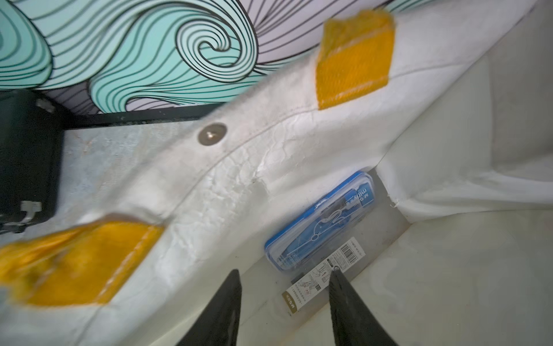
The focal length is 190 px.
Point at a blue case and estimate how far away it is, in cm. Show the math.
Pixel: (340, 208)
Opposite edges: (271, 262), (372, 183)
Apparent size = √((372 − 271)² + (262 − 183)²) = 128 px
True size ≈ 14.9 cm
Depth = focal length × true size / apparent size = 190 × 14.9 / 128 = 22.1 cm
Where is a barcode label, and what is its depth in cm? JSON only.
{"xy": [346, 250], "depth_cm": 24.4}
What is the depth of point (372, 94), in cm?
10.6
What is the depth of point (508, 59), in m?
0.09
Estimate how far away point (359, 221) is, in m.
0.25
